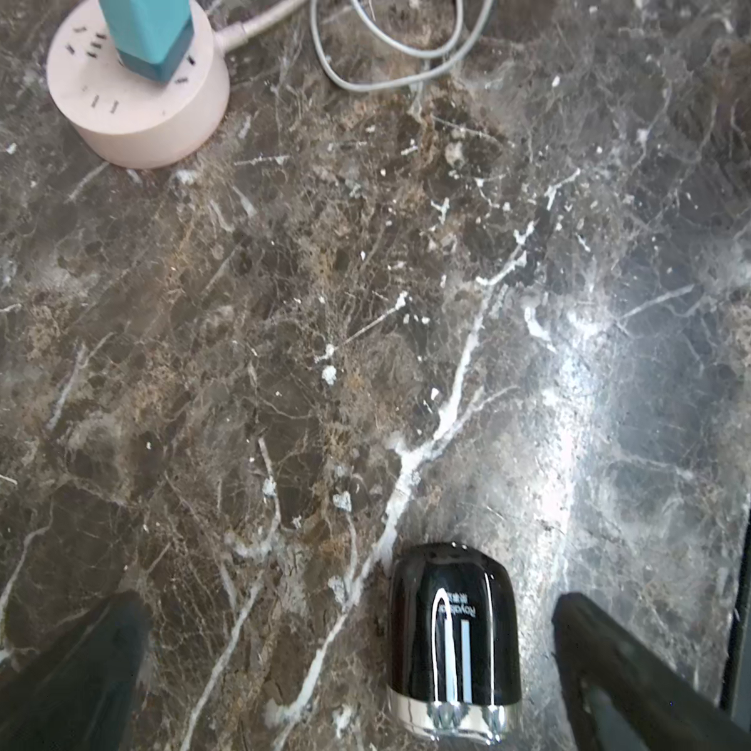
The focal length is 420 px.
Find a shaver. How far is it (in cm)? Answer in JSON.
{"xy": [455, 641], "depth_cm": 17.3}
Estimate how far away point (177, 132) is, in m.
0.24
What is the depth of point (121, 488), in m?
0.23
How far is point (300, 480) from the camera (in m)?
0.22
